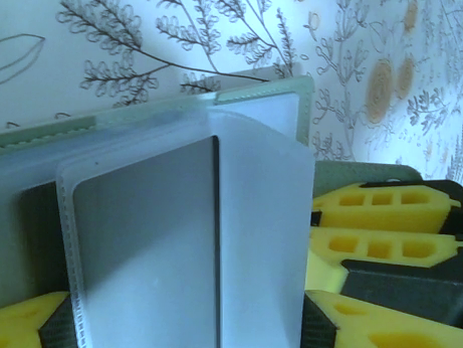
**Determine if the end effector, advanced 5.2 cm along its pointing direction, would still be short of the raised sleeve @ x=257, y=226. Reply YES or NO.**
NO

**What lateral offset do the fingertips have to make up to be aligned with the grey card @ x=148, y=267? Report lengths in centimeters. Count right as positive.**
-1

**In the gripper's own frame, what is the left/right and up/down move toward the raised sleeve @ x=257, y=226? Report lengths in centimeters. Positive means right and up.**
2, 0

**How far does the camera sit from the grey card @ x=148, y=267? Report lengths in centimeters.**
11

